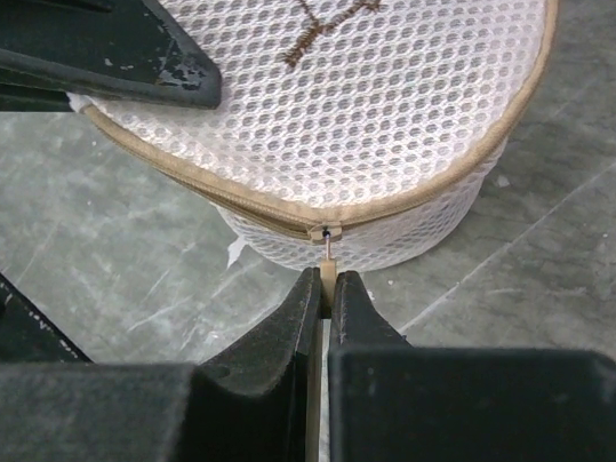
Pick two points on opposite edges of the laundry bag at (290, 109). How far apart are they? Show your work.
Physical size ≈ 13.0 cm
Opposite edges: (79, 109), (524, 109)
Size in the image = 524 − 79 = 445 px
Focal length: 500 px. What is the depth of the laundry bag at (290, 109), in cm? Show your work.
Distance from the camera = focal length × physical size / size in the image = 500 × 13.0 / 445 = 14.6 cm
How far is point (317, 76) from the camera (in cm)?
15.0
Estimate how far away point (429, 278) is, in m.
0.262
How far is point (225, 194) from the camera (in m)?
0.143
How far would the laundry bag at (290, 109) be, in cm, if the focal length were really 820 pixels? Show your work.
Distance from the camera = focal length × physical size / size in the image = 820 × 13.0 / 445 = 24.0 cm
